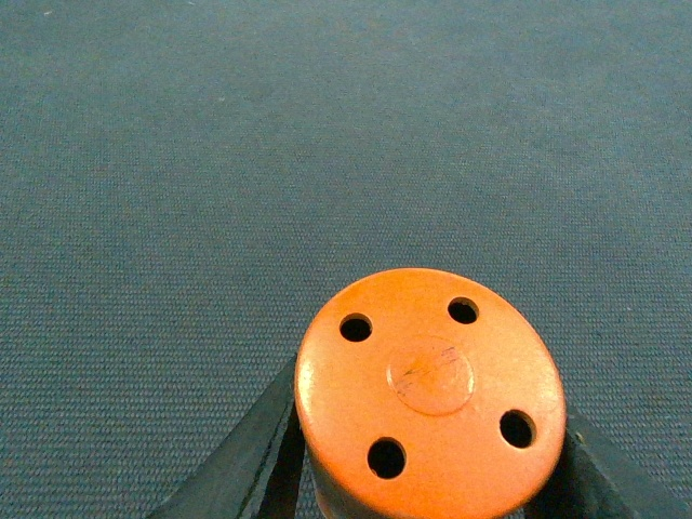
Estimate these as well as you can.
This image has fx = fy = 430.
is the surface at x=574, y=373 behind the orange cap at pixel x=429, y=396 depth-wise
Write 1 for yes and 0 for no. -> 1
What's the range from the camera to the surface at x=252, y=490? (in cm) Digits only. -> 6.2
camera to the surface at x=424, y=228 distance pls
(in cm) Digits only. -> 20.0
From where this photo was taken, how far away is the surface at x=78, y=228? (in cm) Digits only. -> 19.0
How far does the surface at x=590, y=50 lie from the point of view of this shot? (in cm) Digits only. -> 33.7
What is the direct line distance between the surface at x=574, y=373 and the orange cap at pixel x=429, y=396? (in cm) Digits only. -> 11.3
